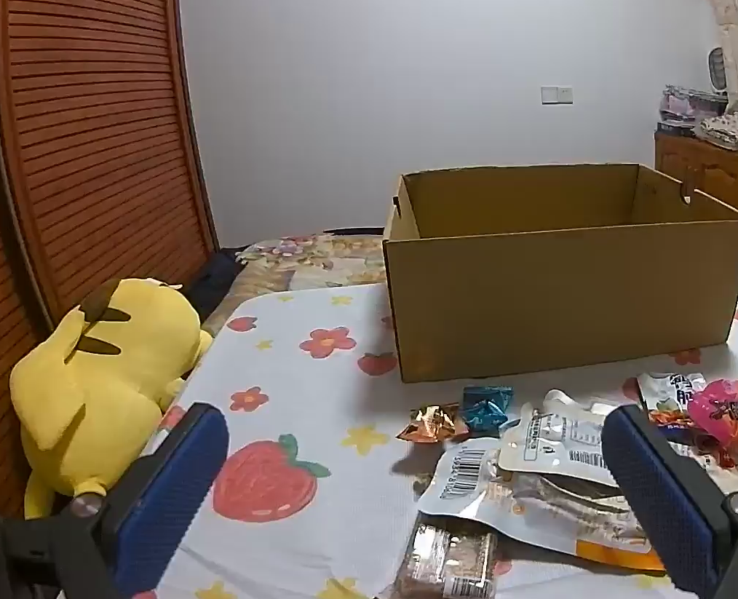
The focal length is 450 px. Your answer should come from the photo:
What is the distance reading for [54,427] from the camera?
0.469 meters

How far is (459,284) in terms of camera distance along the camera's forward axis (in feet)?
1.011

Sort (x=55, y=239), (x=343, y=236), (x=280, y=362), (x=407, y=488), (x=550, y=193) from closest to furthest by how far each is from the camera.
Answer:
(x=407, y=488)
(x=280, y=362)
(x=550, y=193)
(x=55, y=239)
(x=343, y=236)

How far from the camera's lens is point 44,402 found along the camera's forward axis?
0.485m

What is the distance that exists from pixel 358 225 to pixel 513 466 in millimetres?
2114

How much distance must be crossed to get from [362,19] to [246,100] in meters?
0.691

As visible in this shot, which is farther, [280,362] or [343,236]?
[343,236]

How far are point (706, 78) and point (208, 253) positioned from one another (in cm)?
262.0

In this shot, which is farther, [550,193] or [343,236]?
[343,236]

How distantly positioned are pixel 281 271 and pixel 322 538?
108.4 cm

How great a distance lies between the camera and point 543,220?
1.654ft

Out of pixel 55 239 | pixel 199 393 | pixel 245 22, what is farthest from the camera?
pixel 245 22

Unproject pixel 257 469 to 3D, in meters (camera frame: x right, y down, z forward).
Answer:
(-0.079, 0.117, 0.288)

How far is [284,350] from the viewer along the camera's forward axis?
1.399ft

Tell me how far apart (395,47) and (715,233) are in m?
1.971

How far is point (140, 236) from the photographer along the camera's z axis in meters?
0.938

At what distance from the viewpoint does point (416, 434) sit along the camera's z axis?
0.891 feet

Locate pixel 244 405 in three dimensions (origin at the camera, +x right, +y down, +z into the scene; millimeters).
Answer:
(-104, 88, 355)

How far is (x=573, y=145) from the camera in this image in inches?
79.32

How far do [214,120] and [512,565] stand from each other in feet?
7.568

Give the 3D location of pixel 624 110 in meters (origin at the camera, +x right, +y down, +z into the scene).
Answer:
(1.306, -0.982, 1.896)

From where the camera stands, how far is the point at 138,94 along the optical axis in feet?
2.988
